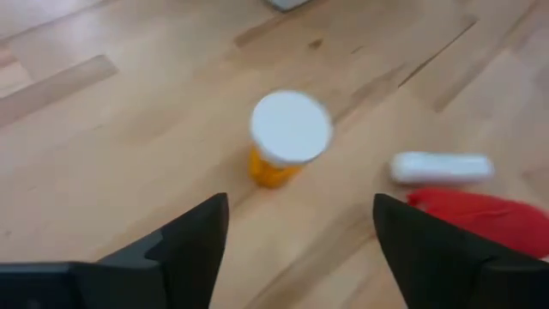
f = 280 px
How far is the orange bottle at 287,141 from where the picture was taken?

5.9 inches

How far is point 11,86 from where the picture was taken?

8.2 inches

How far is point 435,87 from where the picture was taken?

11.3 inches

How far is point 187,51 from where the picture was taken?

9.7 inches

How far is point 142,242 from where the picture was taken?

2.6 inches

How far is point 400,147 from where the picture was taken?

10.0 inches

